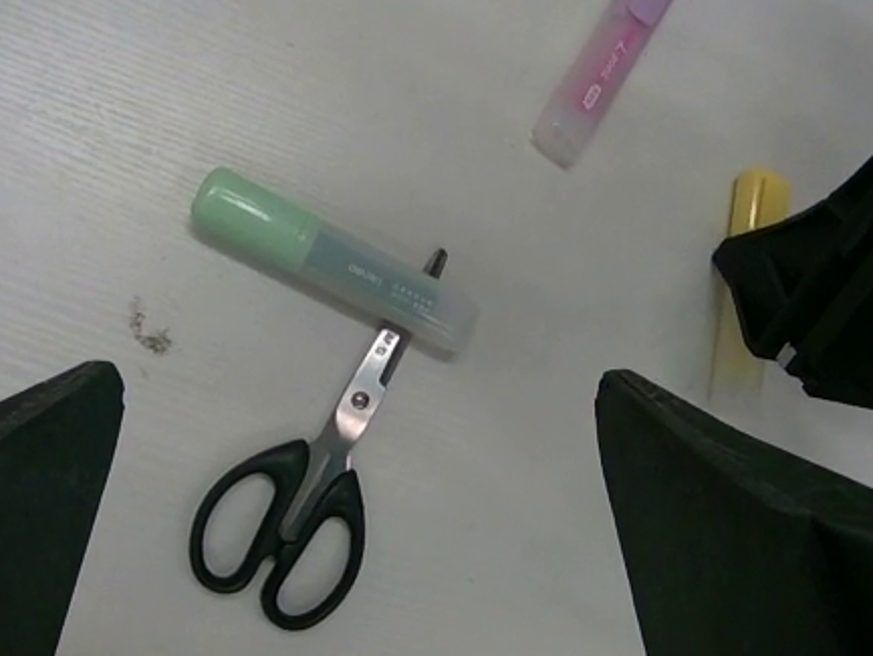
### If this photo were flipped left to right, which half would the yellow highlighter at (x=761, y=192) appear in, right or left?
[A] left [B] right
[A]

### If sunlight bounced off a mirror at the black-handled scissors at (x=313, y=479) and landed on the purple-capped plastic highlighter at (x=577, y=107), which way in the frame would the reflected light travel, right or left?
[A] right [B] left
[A]

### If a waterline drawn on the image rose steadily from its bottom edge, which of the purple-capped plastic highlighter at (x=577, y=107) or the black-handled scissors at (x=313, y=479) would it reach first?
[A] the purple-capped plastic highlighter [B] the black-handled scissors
[B]

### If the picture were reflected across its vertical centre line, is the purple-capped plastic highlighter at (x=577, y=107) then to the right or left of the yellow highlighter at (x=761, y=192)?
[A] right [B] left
[A]

